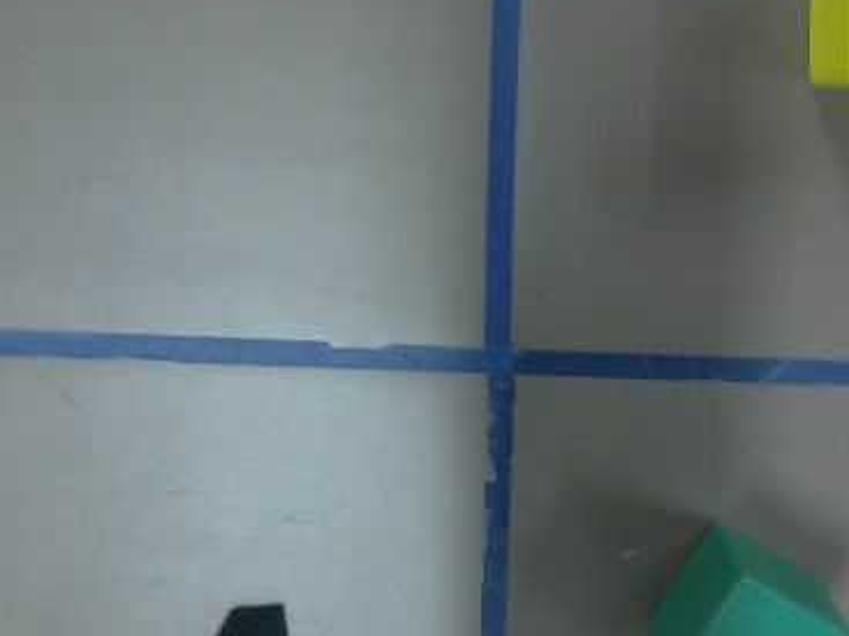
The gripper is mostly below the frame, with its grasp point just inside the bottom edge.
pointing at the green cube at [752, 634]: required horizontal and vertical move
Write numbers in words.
Right: six centimetres; down: ten centimetres
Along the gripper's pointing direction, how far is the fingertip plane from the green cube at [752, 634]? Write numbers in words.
Nineteen centimetres
